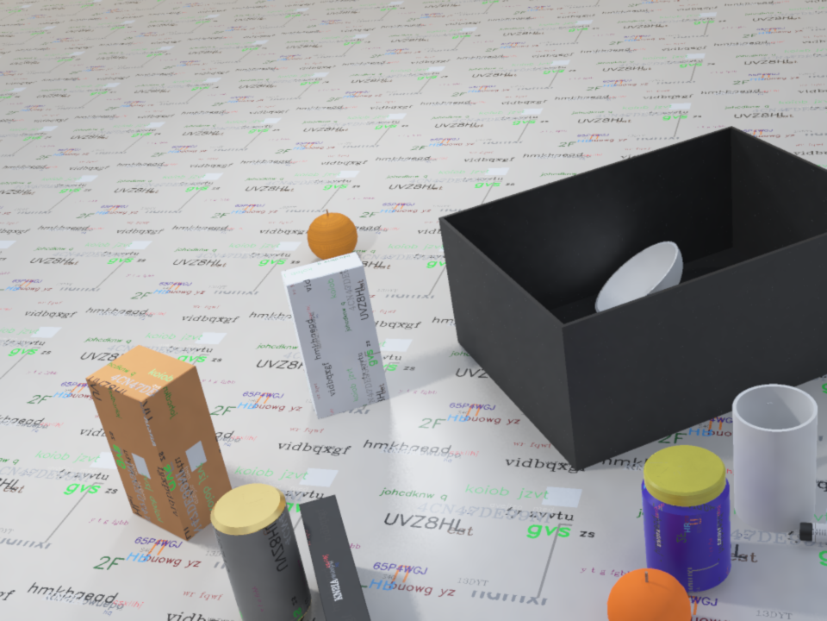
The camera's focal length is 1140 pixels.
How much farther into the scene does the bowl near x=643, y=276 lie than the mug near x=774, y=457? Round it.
Roughly 0.4 m.
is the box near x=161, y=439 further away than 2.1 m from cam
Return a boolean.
False
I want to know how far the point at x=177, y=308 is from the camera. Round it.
Estimated at 1.6 m.
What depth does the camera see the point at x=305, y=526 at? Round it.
Depth: 1.0 m.
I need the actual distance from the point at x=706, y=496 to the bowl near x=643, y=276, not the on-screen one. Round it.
0.5 m
